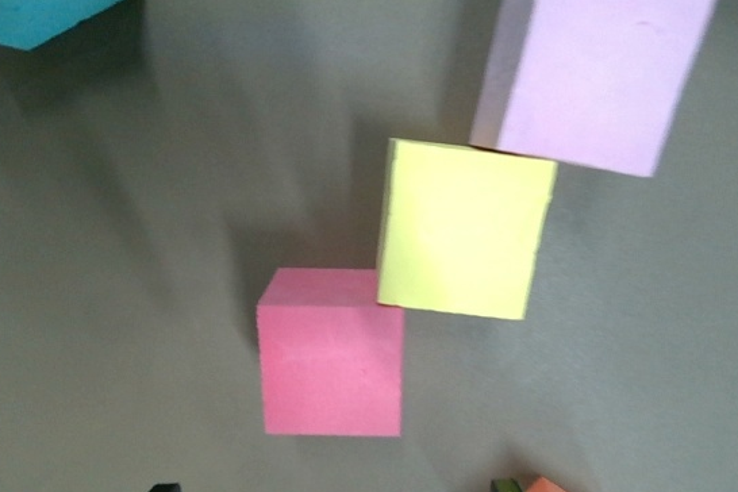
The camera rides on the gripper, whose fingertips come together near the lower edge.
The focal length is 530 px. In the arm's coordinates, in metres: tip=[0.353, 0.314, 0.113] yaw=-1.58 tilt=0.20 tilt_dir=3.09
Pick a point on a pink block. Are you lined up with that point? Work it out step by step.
Pink block: pixel (331, 345)
Where the gripper would land: (346, 395)
Error right in the picture ~ -0.005 m
Error up in the picture ~ 0.023 m
Picture right, in the arm's axes = (cos(yaw), sin(yaw)) = (cos(-1.58), sin(-1.58)) = (-0.009, -1.000)
Picture up, in the arm's axes = (-sin(yaw), cos(yaw)) = (1.000, -0.009)
Move = error right * picture right + error up * picture up = -0.005 * (-0.009, -1.000) + 0.023 * (1.000, -0.009) = (0.023, 0.005) m
Goal = tip + move = (0.353, 0.314) + (0.023, 0.005) = (0.376, 0.319) m
Distance to move = sqrt(0.023**2 + 0.005**2) = 0.024 m
Lined up (within 0.02 m)? 0.024 >= 0.02, so no
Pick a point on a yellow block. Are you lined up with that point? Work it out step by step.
Yellow block: pixel (464, 207)
Where the gripper would land: (346, 395)
Error right in the picture ~ 0.046 m
Error up in the picture ~ 0.078 m
Picture right, in the arm's axes = (cos(yaw), sin(yaw)) = (cos(-1.58), sin(-1.58)) = (-0.009, -1.000)
Picture up, in the arm's axes = (-sin(yaw), cos(yaw)) = (1.000, -0.009)
Move = error right * picture right + error up * picture up = 0.046 * (-0.009, -1.000) + 0.078 * (1.000, -0.009) = (0.078, -0.047) m
Goal = tip + move = (0.353, 0.314) + (0.078, -0.047) = (0.431, 0.267) m
Distance to move = sqrt(0.078**2 + (-0.047)**2) = 0.091 m
Lined up (within 0.02 m)? 0.091 >= 0.02, so no
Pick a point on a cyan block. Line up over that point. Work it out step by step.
Cyan block: pixel (15, 10)
Where the gripper would land: (346, 395)
Error right in the picture ~ -0.115 m
Error up in the picture ~ 0.148 m
Picture right, in the arm's axes = (cos(yaw), sin(yaw)) = (cos(-1.58), sin(-1.58)) = (-0.009, -1.000)
Picture up, in the arm's axes = (-sin(yaw), cos(yaw)) = (1.000, -0.009)
Move = error right * picture right + error up * picture up = -0.115 * (-0.009, -1.000) + 0.148 * (1.000, -0.009) = (0.149, 0.114) m
Goal = tip + move = (0.353, 0.314) + (0.149, 0.114) = (0.502, 0.428) m
Distance to move = sqrt(0.149**2 + 0.114**2) = 0.188 m
Lined up already (within 0.02 m)? 0.188 >= 0.02, so no
